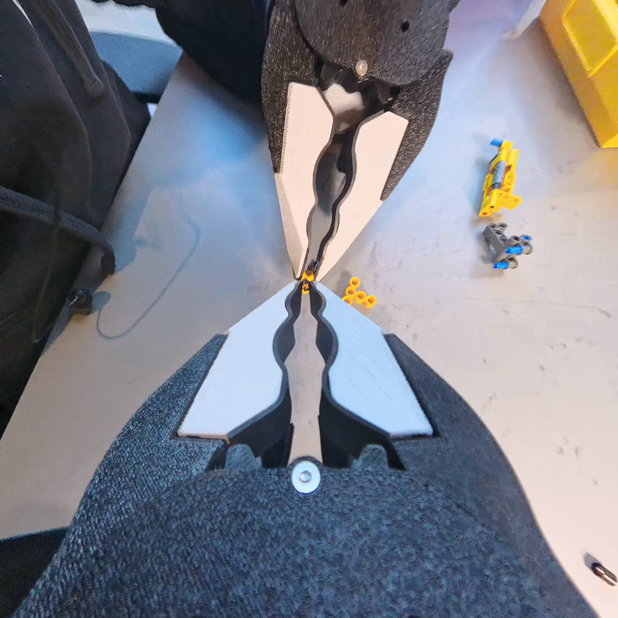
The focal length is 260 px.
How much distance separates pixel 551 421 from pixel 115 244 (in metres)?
0.343

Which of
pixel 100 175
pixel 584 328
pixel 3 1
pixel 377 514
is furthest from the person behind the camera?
pixel 584 328

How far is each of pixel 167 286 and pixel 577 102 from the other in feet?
1.405

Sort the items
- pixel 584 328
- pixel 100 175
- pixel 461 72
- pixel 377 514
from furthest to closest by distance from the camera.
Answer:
1. pixel 461 72
2. pixel 584 328
3. pixel 100 175
4. pixel 377 514

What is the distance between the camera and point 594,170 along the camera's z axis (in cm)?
24.1

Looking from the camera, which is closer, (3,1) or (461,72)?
(3,1)

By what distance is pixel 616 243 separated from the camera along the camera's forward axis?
221 mm

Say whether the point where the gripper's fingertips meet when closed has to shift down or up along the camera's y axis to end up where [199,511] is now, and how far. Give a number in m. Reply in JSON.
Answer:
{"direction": "down", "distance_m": 0.051}

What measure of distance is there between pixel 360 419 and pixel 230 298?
0.488 feet

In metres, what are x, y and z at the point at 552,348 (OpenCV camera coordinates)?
(0.183, 0.030, 0.195)

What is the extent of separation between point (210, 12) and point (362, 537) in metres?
0.340

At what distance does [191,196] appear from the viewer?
212mm

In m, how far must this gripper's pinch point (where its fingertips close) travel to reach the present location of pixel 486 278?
0.152

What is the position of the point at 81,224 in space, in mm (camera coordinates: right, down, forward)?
(-140, -52, 159)

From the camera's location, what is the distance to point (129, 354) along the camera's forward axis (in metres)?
0.178

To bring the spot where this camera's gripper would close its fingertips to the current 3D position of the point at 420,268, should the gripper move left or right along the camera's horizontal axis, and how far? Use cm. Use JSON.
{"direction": "right", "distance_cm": 8.9}

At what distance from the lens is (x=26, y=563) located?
135 mm

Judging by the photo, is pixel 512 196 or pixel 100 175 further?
pixel 512 196

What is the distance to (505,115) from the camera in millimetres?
253

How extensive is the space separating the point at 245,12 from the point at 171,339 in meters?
0.256

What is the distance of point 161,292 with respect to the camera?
19.0 cm

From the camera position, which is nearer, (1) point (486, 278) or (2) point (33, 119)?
(2) point (33, 119)

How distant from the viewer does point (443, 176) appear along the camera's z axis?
231 millimetres

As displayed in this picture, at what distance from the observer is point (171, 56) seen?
0.329 metres

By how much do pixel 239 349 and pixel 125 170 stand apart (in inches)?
8.70

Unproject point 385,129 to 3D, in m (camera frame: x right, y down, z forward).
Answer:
(0.041, -0.096, 0.138)

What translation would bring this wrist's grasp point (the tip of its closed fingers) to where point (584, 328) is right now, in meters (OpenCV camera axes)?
(0.213, 0.029, 0.048)
